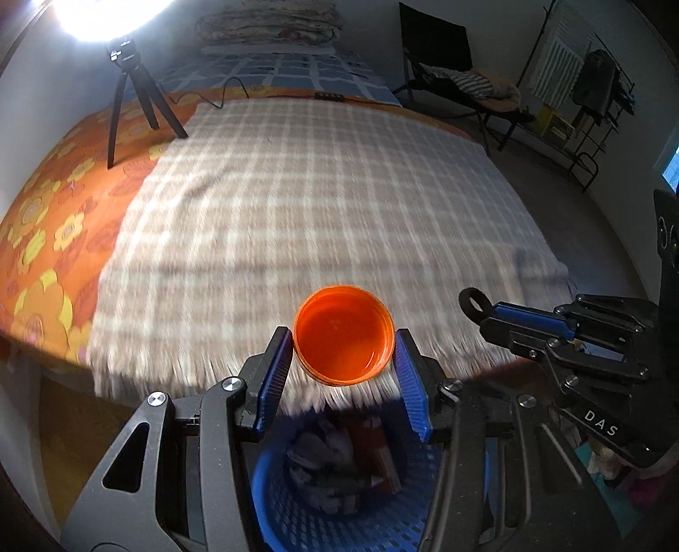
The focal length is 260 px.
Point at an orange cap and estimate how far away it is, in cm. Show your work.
Position in the image: (343, 330)
Edges: (337, 285), (350, 384)
Size in pixels = √((350 - 337)² + (384 - 285)²) = 100 px
True size ≈ 4.9 cm
Distance from the camera = focal length · true size / size in pixels = 260 · 4.9 / 100 = 12.7 cm
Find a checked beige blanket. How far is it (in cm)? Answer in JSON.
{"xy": [281, 200], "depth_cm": 28.4}
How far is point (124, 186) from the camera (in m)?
0.263
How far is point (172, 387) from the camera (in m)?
0.159
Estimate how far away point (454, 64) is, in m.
1.178
